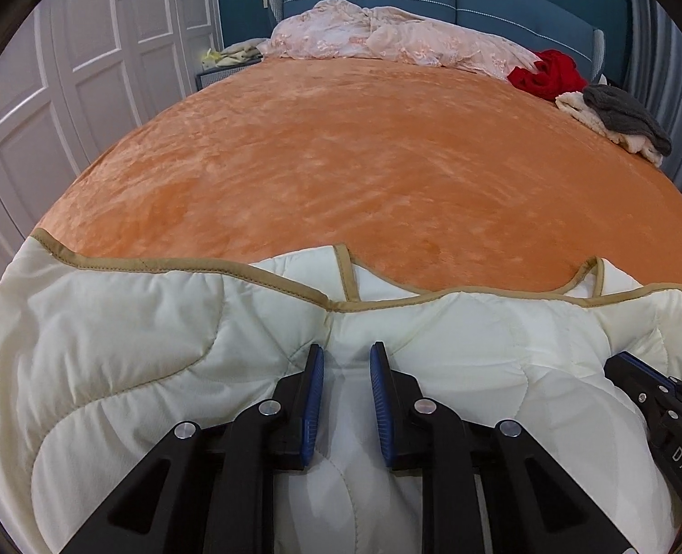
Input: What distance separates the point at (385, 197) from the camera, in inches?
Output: 7.8 inches
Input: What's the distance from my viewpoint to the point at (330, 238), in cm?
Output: 17.1 centimeters
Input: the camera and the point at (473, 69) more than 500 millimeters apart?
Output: yes
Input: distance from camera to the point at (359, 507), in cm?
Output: 6.8 centimeters
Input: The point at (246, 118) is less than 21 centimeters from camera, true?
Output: no
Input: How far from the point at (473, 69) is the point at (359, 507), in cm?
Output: 118.7 centimeters
